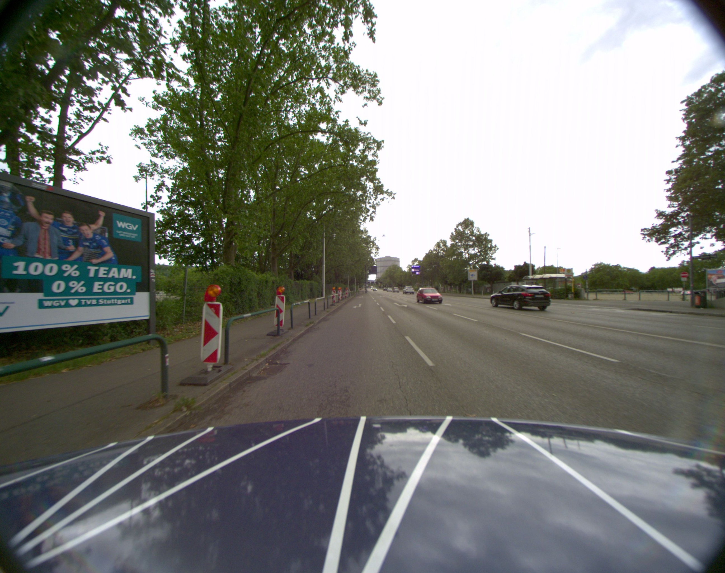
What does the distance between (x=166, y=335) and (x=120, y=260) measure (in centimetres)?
303

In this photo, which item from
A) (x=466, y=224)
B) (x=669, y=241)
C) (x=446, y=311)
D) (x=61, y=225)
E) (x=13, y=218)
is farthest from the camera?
(x=466, y=224)

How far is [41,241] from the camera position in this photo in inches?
187

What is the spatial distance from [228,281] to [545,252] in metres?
36.4

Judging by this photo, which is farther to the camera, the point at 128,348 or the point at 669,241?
the point at 669,241

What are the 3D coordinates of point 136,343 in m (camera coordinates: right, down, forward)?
(-6.29, 1.51, 7.04)

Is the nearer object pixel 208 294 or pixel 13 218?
pixel 13 218

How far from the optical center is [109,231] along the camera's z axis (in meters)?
5.74

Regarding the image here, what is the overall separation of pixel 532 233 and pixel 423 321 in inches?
1147

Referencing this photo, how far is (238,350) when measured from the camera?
6754 millimetres

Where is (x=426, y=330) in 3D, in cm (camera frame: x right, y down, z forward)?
(231, 148, 932)

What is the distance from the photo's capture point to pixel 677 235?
19746mm

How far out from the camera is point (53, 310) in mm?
4884

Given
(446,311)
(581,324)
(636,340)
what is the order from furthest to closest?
(446,311) > (581,324) > (636,340)

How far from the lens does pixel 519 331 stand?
8.56m

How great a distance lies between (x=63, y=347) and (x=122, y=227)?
9.84 feet

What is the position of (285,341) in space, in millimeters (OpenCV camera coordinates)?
(-2423, 1615, 7872)

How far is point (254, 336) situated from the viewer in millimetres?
8584

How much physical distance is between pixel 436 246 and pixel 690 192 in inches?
1850

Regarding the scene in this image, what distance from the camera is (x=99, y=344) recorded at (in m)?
6.21

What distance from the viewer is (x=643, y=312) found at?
15.3m

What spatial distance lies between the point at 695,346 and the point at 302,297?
25.2 meters

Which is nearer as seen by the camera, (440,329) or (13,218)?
(13,218)
